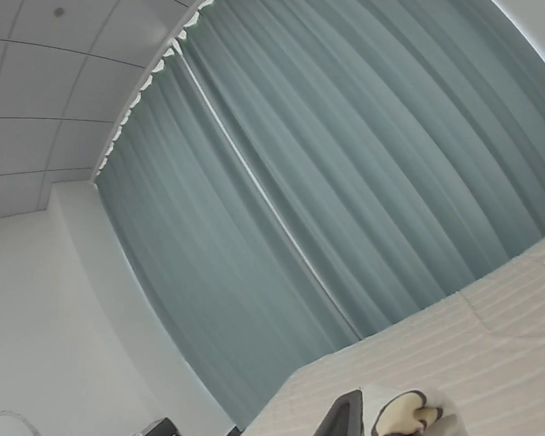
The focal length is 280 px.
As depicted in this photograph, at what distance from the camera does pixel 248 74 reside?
1749 mm

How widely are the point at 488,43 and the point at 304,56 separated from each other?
38.84 inches

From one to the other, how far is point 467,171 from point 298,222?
95.4cm

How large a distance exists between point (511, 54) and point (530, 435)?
1.539 m

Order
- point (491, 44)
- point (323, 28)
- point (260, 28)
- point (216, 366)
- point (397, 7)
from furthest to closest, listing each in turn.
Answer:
point (216, 366) > point (260, 28) > point (323, 28) > point (397, 7) > point (491, 44)

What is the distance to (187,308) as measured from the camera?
2.339 metres

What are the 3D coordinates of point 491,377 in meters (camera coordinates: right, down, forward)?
(0.424, 0.325, 0.399)

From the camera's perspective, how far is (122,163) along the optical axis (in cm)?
264.8

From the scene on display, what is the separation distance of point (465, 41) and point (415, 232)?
1.016 m

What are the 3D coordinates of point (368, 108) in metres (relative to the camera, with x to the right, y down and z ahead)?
(0.465, -0.575, 1.364)

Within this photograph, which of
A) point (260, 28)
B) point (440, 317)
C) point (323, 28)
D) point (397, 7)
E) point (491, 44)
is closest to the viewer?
point (440, 317)

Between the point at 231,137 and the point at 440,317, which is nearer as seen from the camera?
the point at 440,317

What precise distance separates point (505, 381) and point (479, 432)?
0.127 m

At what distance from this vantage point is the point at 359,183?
4.693 ft

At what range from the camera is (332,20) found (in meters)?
1.416

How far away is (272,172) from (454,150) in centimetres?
102.1

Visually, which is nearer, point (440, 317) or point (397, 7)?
point (440, 317)

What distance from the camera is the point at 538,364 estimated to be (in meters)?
0.327

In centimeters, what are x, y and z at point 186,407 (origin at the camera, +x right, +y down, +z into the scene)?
(-83.4, 158.1, 220.5)

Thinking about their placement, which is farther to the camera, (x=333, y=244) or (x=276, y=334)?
(x=276, y=334)

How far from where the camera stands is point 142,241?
101.47 inches

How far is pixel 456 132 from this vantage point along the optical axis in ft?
3.740

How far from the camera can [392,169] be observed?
4.357ft
